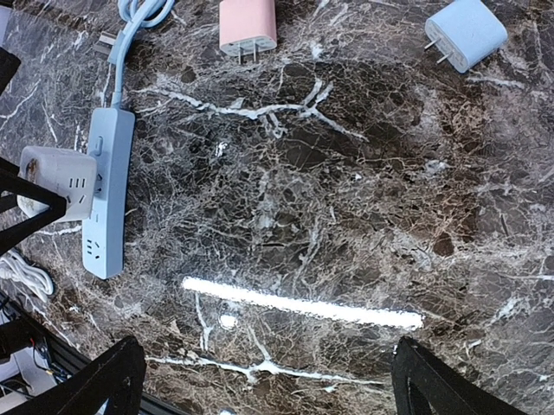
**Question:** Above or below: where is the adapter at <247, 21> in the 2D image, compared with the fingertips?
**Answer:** above

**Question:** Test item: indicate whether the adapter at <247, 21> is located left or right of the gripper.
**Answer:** left

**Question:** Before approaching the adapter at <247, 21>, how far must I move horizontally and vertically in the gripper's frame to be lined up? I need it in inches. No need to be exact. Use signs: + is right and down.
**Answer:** -1, -5

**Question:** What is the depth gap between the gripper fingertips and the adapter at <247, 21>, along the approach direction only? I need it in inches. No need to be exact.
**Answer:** 7

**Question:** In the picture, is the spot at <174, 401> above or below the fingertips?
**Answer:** below

